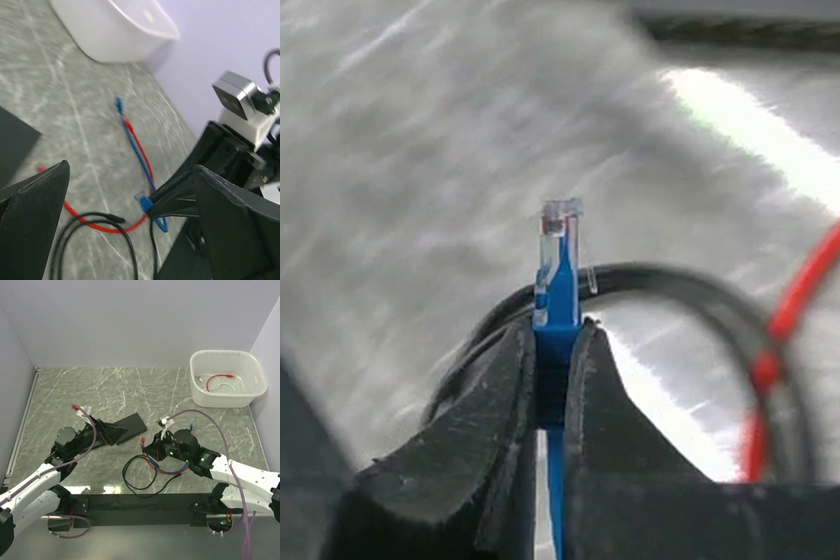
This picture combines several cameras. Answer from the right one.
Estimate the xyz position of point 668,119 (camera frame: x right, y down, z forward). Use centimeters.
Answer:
(4.3, -6.3, 29.0)

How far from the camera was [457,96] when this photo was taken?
0.34 metres

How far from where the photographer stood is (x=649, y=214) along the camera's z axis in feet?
0.94

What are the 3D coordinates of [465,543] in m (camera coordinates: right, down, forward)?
(-0.006, 0.016, 0.046)

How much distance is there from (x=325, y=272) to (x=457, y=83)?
0.359 feet

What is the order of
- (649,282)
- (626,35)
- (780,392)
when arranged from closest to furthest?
1. (780,392)
2. (649,282)
3. (626,35)

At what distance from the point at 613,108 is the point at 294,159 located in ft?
0.59

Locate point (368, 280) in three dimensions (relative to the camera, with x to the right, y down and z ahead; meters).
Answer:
(-0.087, 0.000, 0.348)

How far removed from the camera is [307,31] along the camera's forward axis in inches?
15.75

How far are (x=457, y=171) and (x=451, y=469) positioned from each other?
0.27 meters

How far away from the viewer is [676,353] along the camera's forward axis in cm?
27.2

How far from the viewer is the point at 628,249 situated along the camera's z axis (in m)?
0.29

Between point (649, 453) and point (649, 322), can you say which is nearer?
point (649, 453)

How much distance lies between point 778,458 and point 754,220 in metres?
0.08

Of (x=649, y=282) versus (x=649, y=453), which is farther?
(x=649, y=282)

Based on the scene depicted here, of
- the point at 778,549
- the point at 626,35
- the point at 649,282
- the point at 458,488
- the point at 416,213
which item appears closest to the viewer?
the point at 778,549

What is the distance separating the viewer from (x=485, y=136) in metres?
0.33

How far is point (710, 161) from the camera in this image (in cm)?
27.9

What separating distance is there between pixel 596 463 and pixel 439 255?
0.26 meters

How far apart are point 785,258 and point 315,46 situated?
0.899 feet

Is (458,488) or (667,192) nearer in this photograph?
(458,488)

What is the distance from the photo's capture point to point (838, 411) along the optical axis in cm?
24.3

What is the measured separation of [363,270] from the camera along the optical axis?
35.0 cm
